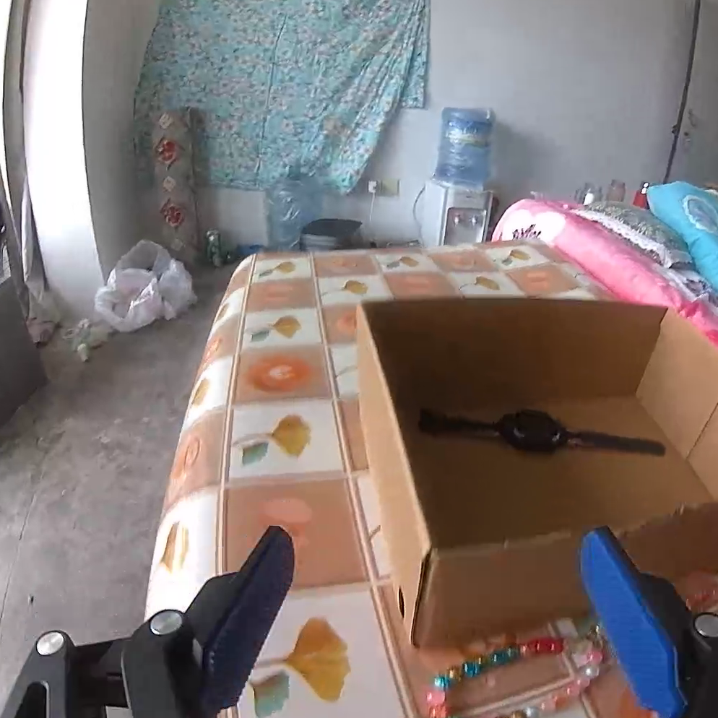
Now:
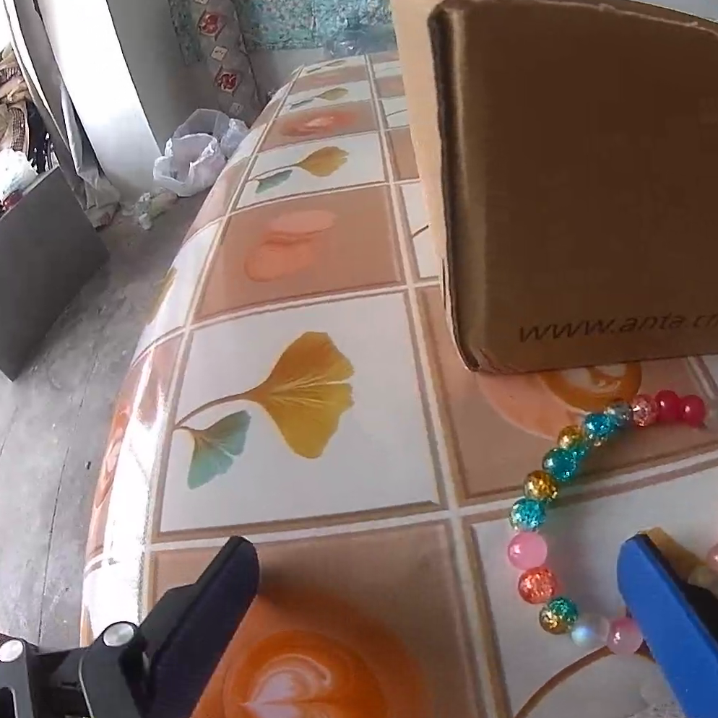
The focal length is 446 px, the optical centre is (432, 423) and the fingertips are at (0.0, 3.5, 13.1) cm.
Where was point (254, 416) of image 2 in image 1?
[291, 675]
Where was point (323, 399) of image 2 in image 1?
[332, 666]
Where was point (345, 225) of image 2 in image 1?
[320, 520]
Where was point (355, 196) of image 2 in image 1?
[323, 488]
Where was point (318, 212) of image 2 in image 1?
[298, 502]
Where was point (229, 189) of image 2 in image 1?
[215, 446]
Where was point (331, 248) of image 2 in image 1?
[313, 541]
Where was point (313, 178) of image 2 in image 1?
[286, 457]
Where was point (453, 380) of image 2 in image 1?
[405, 652]
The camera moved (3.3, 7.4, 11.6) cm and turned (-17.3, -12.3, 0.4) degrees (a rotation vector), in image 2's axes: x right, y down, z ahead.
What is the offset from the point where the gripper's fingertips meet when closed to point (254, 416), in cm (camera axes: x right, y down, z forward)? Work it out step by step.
In image 1: (291, 675)
Lens distortion: too large to triangulate
Estimated depth ~ 14.7 cm
Right of the camera ~ -6.2 cm
Down from the camera ~ -0.2 cm
Offset = (right, down, depth) - fingertips = (-6.2, -0.2, 14.7) - (0.0, 3.5, 13.1) = (-6.2, -3.7, 1.6) cm
Between the fingers? no
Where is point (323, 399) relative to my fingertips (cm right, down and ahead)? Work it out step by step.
In image 1: (332, 666)
Lens distortion: too large to triangulate
Estimated depth ~ 14.9 cm
Right of the camera = (x - centre x) * depth / focal length = (323 - 432) * 14.9 / 446 = -3.6 cm
Down from the camera = (y - centre y) * depth / focal length = (399 - 423) * 14.9 / 446 = -0.8 cm
Offset = (right, down, depth) - fingertips = (-3.6, -0.8, 14.9) - (0.0, 3.5, 13.1) = (-3.6, -4.3, 1.8) cm
Between the fingers? no
